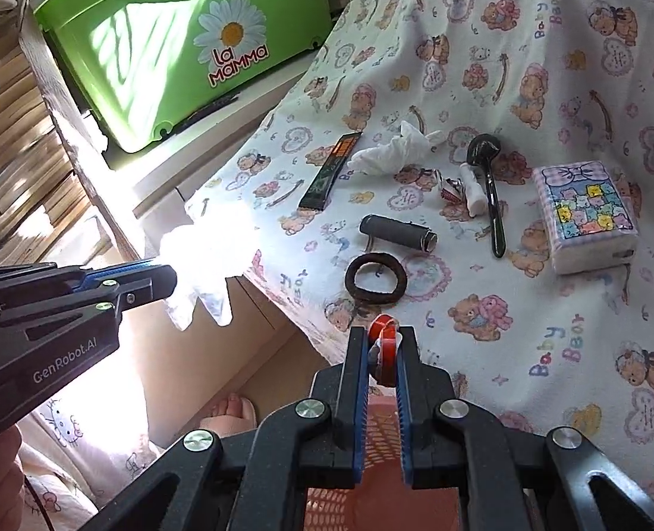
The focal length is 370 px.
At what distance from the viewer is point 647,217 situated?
179 millimetres

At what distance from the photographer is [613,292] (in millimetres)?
153

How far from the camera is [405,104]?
0.307 metres

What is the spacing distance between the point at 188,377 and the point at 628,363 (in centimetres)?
60.3

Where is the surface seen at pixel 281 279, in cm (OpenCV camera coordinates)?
(-3.1, 0.9, 24.8)

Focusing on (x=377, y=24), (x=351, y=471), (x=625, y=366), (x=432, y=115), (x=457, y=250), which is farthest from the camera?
(x=377, y=24)

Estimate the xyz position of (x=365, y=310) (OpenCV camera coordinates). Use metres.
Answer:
(0.022, 0.026, 0.208)

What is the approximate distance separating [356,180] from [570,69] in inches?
7.53

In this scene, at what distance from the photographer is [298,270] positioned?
0.798 ft

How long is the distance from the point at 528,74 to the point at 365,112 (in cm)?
16.0

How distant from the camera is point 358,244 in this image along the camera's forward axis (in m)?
0.244

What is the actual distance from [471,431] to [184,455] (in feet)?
0.199

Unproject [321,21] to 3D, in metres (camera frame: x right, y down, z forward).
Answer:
(-0.023, -0.397, 0.503)

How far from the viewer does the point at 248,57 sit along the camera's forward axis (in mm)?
457

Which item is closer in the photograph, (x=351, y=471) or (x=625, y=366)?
(x=351, y=471)

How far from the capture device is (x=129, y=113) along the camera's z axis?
38.6 centimetres

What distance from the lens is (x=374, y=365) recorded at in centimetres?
10.6

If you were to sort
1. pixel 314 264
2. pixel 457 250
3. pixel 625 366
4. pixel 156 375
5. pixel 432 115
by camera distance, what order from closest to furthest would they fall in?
pixel 625 366
pixel 457 250
pixel 314 264
pixel 432 115
pixel 156 375

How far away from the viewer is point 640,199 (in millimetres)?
185

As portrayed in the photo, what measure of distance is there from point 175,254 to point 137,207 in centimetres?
26.1

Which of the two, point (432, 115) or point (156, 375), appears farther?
point (156, 375)

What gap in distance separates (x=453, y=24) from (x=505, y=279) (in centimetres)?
22.5

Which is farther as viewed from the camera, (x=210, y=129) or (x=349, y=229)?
(x=210, y=129)
